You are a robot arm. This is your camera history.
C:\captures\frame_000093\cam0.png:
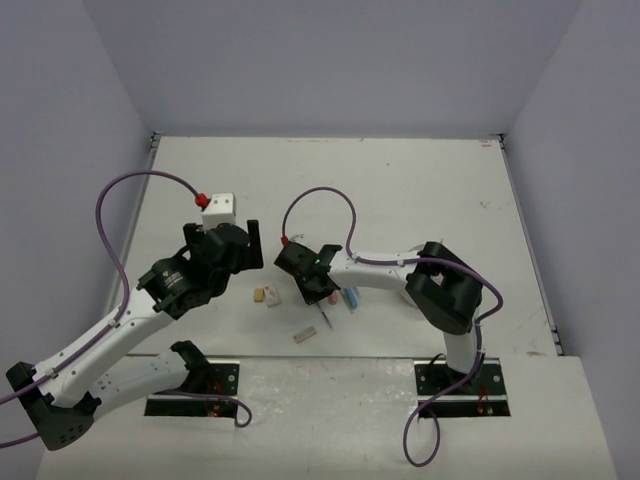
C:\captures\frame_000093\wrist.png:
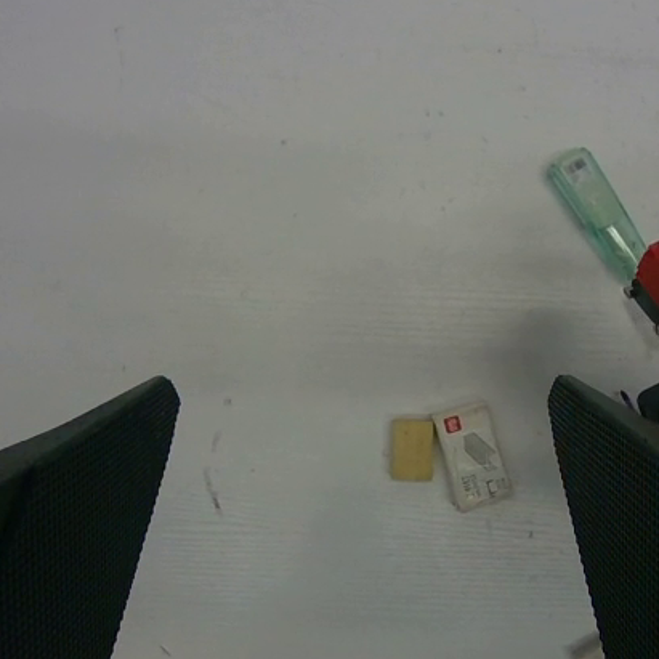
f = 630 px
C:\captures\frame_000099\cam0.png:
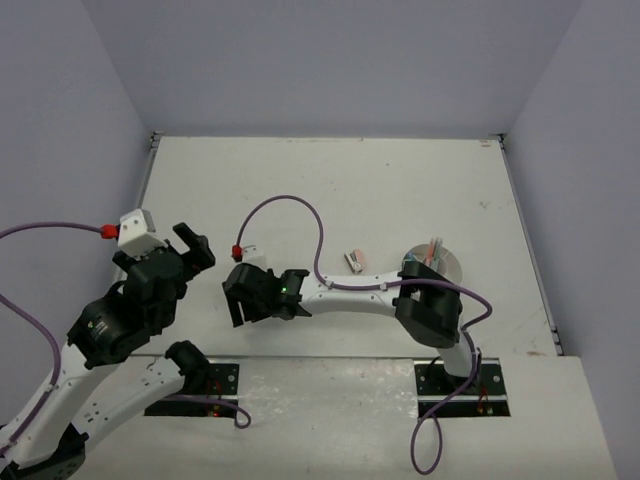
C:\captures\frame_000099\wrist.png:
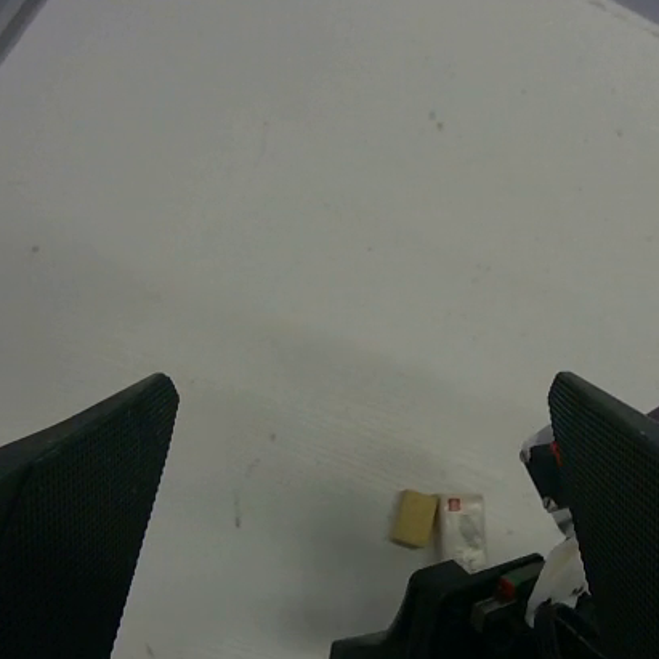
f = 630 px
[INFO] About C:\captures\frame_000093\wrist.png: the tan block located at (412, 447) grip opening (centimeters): 2.3
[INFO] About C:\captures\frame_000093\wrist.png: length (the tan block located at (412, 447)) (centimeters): 3.4
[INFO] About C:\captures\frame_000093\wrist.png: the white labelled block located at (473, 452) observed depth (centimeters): 33.4
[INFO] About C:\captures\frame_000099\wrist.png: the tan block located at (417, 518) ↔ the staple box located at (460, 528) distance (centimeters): 2.9
